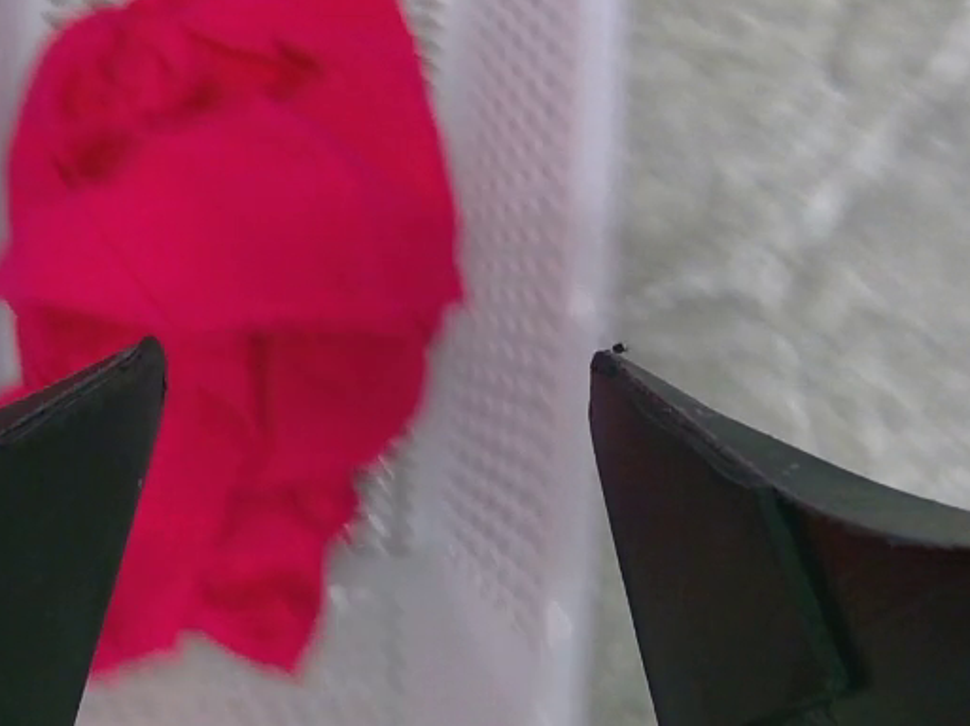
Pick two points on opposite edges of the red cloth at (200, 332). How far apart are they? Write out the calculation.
Real span ≈ 17.9 cm
Edges: (23, 373), (459, 274)
Span in pixels = √((459 − 23)² + (373 − 274)²) = 447 px
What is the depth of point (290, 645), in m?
0.26
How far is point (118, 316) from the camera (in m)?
0.25
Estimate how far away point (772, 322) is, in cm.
33.7
